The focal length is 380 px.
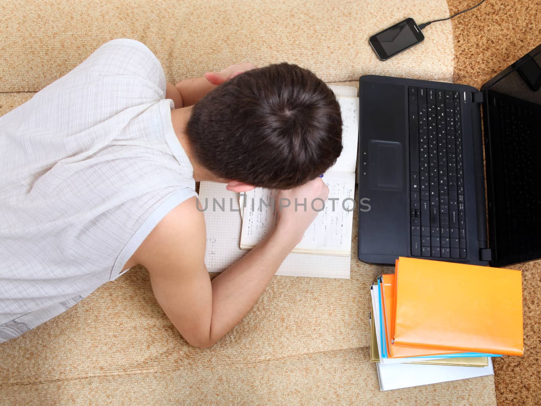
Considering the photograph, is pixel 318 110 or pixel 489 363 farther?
pixel 489 363

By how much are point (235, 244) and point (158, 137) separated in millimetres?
295

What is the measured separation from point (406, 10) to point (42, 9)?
865 millimetres

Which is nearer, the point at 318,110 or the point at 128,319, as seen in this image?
the point at 318,110

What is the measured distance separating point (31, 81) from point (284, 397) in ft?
2.94

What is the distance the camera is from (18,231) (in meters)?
0.59

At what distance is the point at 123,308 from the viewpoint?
78cm

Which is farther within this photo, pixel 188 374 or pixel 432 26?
pixel 432 26

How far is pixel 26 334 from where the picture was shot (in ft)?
2.53

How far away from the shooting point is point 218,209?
82cm

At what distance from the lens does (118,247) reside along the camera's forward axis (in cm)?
60

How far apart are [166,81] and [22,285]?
472 millimetres

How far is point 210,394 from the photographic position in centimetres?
73

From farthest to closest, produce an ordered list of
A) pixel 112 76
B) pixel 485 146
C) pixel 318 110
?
pixel 485 146 > pixel 112 76 > pixel 318 110

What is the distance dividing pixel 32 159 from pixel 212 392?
0.53 meters

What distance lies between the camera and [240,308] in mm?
735

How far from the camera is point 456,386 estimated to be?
73cm

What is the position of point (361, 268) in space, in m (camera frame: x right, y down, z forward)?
(0.19, 0.14, 0.79)

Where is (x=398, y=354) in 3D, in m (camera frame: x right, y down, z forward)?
(0.24, 0.28, 0.68)

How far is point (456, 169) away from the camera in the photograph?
0.81 meters

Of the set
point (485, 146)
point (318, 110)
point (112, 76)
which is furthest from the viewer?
point (485, 146)

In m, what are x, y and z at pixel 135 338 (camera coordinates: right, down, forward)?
(-0.27, 0.27, 0.76)

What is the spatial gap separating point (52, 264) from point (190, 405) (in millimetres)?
370
